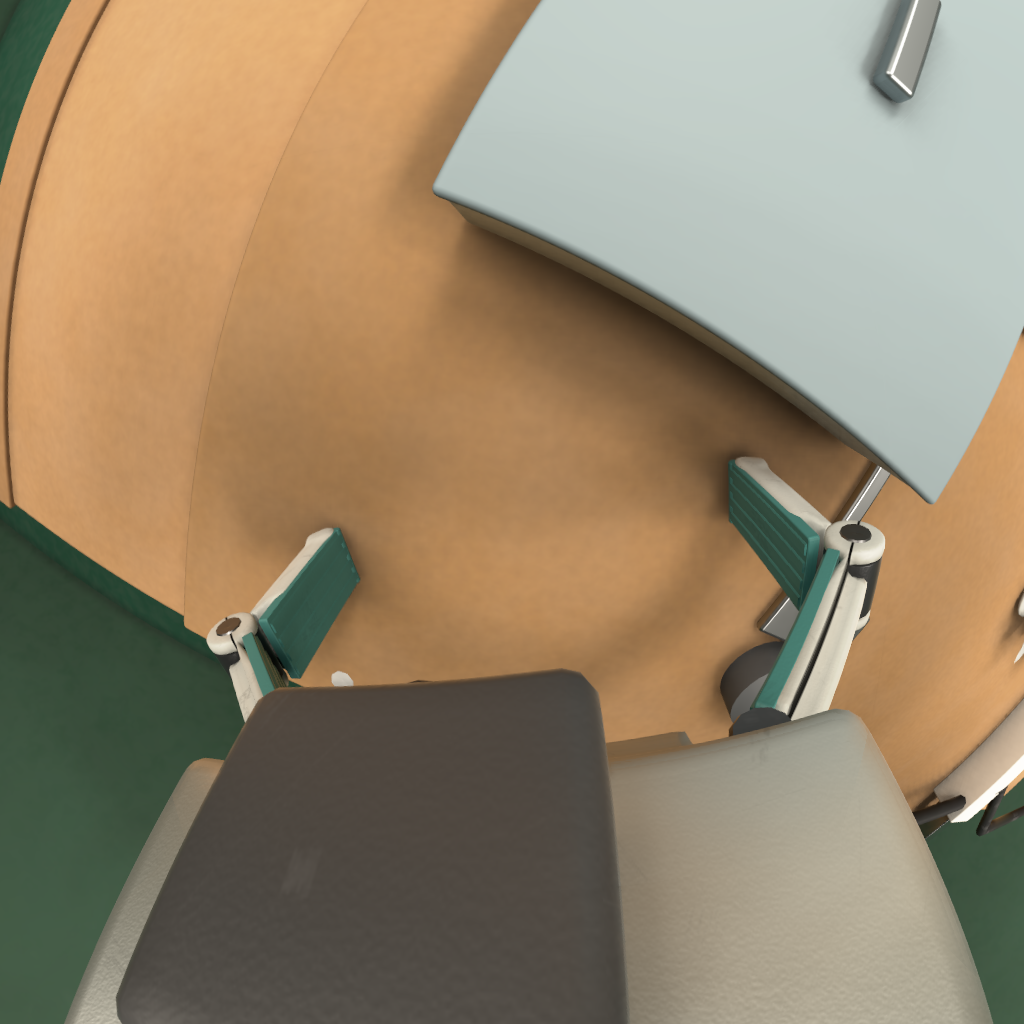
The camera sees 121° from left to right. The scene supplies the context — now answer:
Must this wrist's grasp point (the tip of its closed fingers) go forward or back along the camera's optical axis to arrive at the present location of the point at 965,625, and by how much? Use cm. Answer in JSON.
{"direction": "forward", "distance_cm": 2.2}

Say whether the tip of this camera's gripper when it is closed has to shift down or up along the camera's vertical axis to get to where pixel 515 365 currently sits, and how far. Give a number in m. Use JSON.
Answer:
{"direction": "up", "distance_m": 0.050}

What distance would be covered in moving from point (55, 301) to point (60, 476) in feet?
0.303

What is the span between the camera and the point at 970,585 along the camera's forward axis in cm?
18.2

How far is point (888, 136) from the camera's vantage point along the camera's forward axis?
66 millimetres

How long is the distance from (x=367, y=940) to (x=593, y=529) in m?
0.161

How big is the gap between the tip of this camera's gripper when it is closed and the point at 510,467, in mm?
22

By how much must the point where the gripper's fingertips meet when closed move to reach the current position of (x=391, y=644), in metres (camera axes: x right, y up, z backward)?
(-0.060, -0.054, -0.029)

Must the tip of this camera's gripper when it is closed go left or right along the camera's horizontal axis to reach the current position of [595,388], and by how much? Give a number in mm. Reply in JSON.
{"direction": "right", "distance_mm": 20}

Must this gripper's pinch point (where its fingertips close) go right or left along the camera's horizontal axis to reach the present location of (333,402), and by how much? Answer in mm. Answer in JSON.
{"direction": "left", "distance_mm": 69}

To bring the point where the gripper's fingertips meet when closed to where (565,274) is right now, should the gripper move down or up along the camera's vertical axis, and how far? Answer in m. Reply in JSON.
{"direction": "up", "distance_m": 0.077}

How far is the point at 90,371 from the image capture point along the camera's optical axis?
0.153m

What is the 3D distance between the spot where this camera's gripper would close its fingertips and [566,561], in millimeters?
21

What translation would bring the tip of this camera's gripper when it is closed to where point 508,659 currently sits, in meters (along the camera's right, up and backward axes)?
(-0.009, -0.060, -0.030)

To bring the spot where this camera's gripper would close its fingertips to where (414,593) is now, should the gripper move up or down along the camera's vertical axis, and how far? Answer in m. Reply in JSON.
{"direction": "down", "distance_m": 0.029}

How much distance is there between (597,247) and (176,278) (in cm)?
15.8

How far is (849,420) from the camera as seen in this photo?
0.100 m

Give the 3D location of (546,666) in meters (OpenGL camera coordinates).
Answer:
(0.015, -0.068, -0.204)

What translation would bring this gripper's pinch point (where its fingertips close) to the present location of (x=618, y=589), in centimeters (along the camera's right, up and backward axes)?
(3.4, -2.6, -1.2)

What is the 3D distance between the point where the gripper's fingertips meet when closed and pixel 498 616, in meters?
0.045
